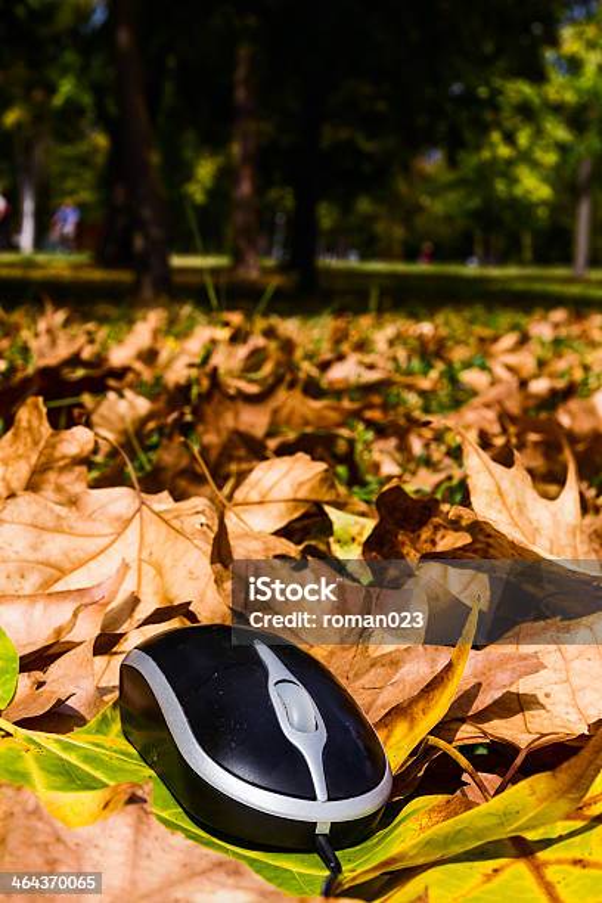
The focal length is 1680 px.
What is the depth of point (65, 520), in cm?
70.6
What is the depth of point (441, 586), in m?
0.651
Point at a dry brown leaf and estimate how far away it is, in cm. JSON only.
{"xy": [418, 669], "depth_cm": 60.0}
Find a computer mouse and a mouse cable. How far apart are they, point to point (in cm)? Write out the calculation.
Computer mouse: pixel (255, 739), depth ≈ 51.9 cm
Mouse cable: pixel (329, 863), depth ≈ 49.6 cm
Difference in the image plane ≈ 4.0 cm
Depth difference = 51.9 - 49.6 = 2.3 cm
Distance = √(difference in the image plane² + depth difference²) = √(4.0² + 2.3²) = 4.6 cm
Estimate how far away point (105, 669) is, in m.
0.628
